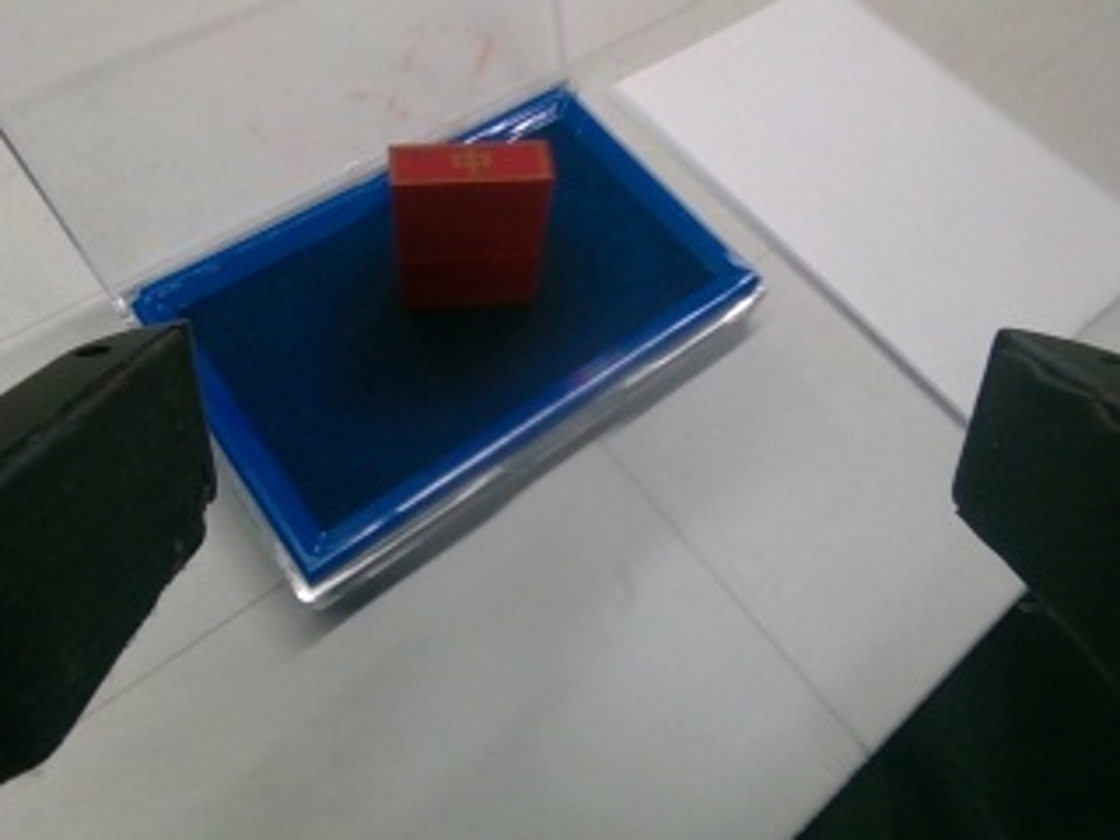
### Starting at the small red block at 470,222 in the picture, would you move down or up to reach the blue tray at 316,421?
down

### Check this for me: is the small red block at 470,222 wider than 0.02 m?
yes

